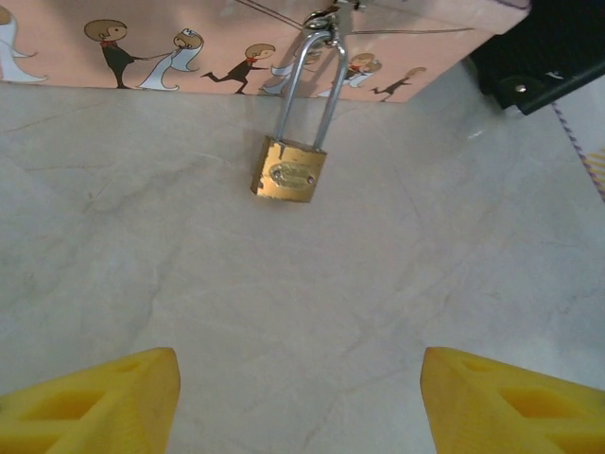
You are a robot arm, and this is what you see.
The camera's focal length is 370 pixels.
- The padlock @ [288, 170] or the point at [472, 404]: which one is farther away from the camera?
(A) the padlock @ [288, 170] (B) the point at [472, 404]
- (A)
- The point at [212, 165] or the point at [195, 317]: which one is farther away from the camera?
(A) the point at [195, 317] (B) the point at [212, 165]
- (B)
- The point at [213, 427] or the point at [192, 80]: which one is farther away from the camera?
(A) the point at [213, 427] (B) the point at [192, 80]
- (B)
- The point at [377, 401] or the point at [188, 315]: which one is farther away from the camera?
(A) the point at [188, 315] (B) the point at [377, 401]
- (B)
